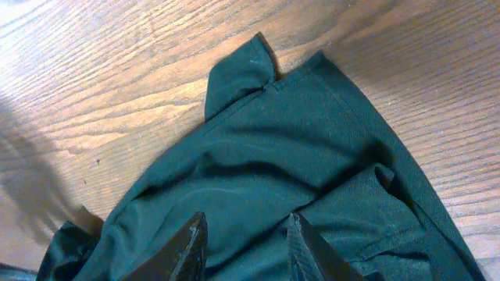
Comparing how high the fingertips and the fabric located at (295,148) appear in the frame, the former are lower.
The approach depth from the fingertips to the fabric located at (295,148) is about 124 millimeters.
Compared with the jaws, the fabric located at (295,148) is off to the right.
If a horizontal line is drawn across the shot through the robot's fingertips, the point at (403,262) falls below it.
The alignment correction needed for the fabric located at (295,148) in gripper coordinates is 40 millimeters right and 27 millimeters down.
